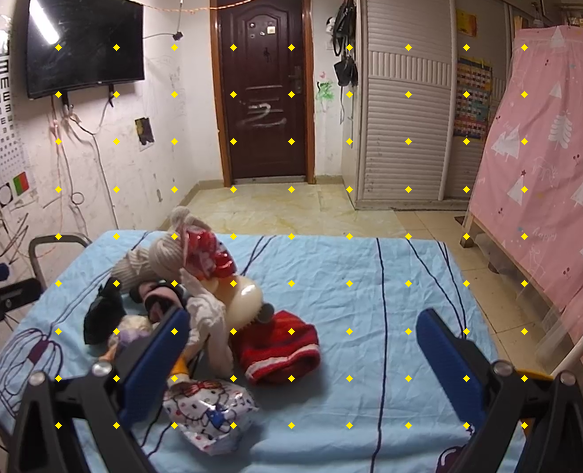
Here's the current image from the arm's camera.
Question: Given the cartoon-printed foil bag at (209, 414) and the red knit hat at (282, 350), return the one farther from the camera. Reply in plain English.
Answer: Of the cartoon-printed foil bag at (209, 414) and the red knit hat at (282, 350), the one sitting further away is the red knit hat.

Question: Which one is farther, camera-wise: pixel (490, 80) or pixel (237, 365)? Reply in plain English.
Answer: Between pixel (490, 80) and pixel (237, 365), the more distant from the lens is pixel (490, 80).

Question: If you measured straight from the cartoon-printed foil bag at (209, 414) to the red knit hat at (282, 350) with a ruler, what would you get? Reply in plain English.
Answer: Taking depth into account, the cartoon-printed foil bag at (209, 414) and the red knit hat at (282, 350) are 3.1 inches apart.

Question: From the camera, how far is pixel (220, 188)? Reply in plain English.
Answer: Along the camera's viewing axis, pixel (220, 188) is 102.6 inches out.

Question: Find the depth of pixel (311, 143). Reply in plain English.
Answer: The range from the camera to pixel (311, 143) is 94.1 inches.

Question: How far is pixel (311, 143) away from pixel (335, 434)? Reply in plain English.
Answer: The Euclidean distance from pixel (311, 143) to pixel (335, 434) measures 96.4 inches.

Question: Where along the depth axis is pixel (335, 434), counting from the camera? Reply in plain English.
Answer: The camera is separated from pixel (335, 434) by 6.1 inches.

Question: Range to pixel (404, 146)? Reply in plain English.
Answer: The camera's distance to pixel (404, 146) comes out to 70.7 inches.

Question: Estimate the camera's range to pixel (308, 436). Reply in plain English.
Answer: The range from the camera to pixel (308, 436) is 6.1 inches.

